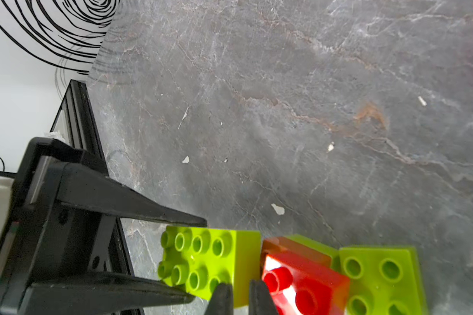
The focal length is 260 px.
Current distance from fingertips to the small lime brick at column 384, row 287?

around 0.069 m

